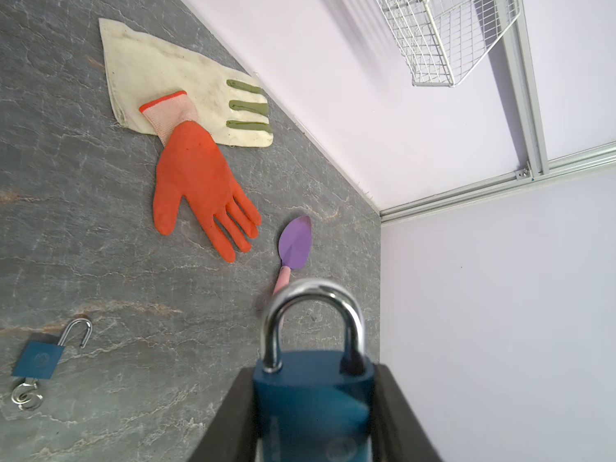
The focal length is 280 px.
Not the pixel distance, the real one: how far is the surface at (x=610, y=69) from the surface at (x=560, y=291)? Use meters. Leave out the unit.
0.379
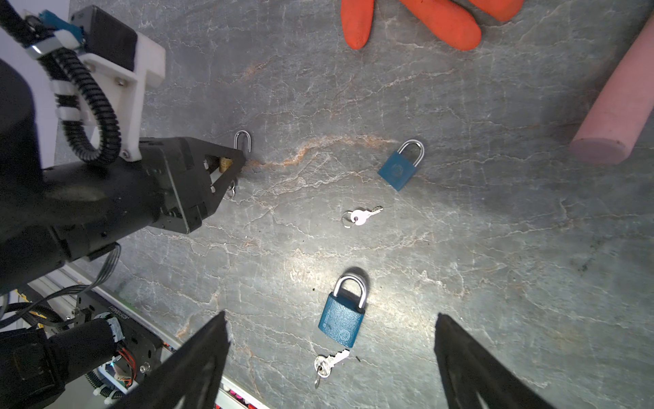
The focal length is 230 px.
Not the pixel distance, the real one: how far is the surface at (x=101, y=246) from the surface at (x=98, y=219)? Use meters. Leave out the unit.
0.019
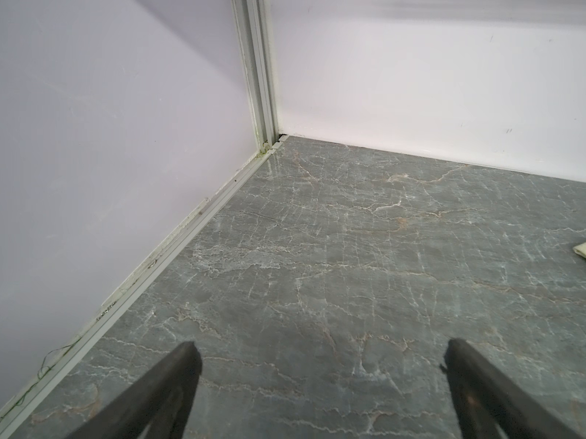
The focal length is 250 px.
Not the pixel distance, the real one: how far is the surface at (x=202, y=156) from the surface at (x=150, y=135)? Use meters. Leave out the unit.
0.079
